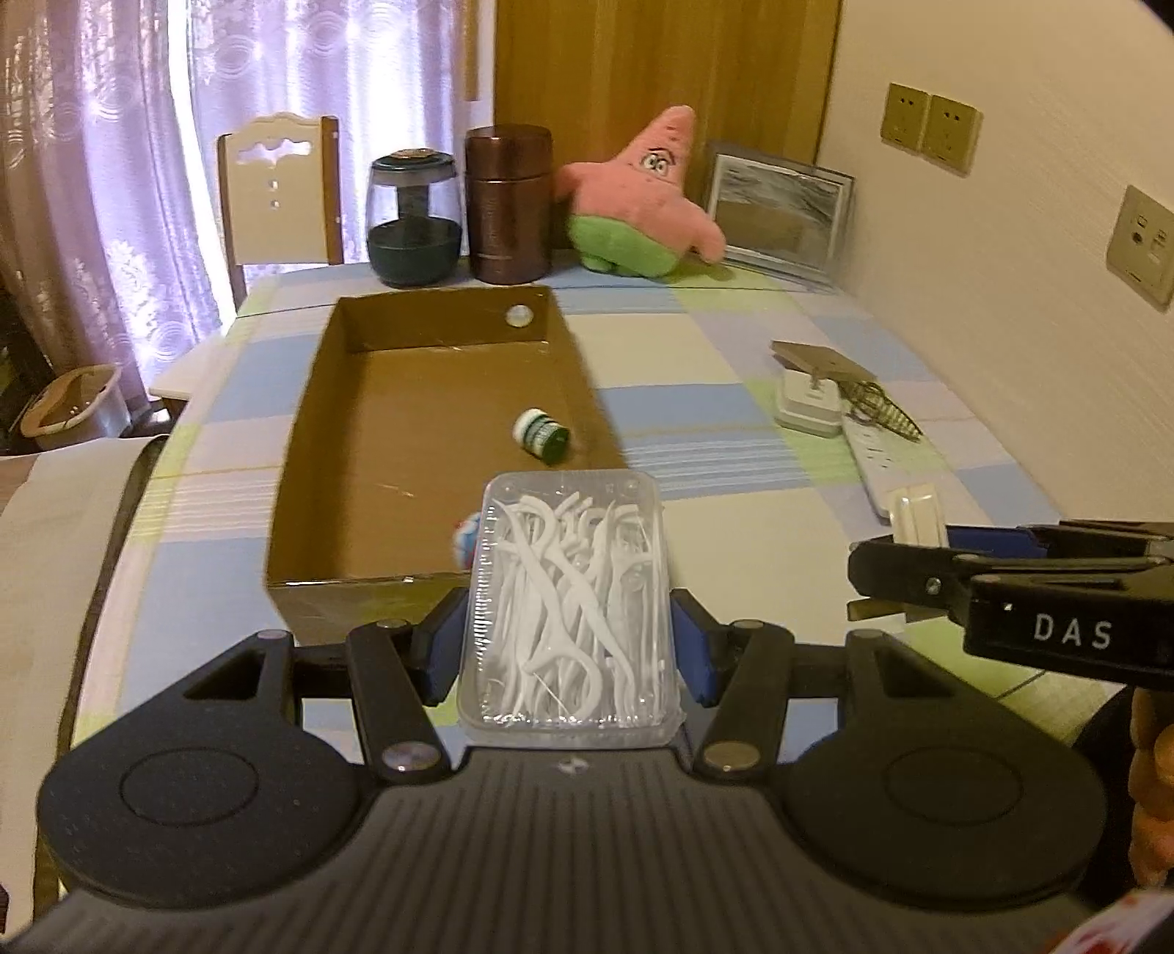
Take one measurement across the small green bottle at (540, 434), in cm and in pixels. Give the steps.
Actual span ≈ 4.5 cm
Edge pixels: (517, 418), (566, 453)
Span in the image = √((566 − 517)² + (453 − 418)²) = 60 px
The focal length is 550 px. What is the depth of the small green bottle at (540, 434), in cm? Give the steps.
Distance from the camera = focal length × actual span ÷ span in the image = 550 × 4.5 ÷ 60 = 41.2 cm
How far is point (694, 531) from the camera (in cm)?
37.7
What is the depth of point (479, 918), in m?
0.036
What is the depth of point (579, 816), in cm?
5.1
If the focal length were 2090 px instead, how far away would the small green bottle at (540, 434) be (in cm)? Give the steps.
Distance from the camera = focal length × actual span ÷ span in the image = 2090 × 4.5 ÷ 60 = 156.8 cm
